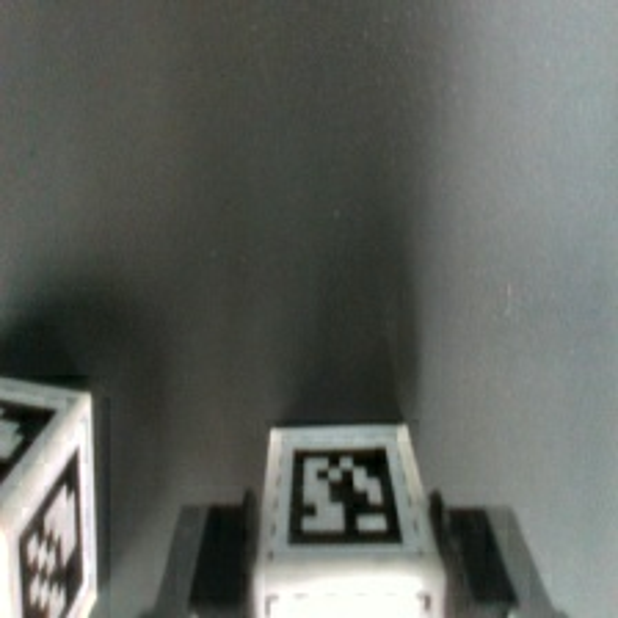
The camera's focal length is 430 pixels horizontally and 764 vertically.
Relative to the small tagged block @ column 349, row 492, the spot at pixel column 136, row 547 is further back by 2.8 centimeters.
The vector from the small tagged block @ column 349, row 492 to the spot at pixel column 376, row 120 has a length of 4.2 centimeters.
As the crow flies, the spot at pixel column 136, row 547 to the spot at pixel column 384, row 211 is 7.3 centimeters.
In camera coordinates, the spot at pixel column 376, row 120 has a depth of 8.8 centimeters.
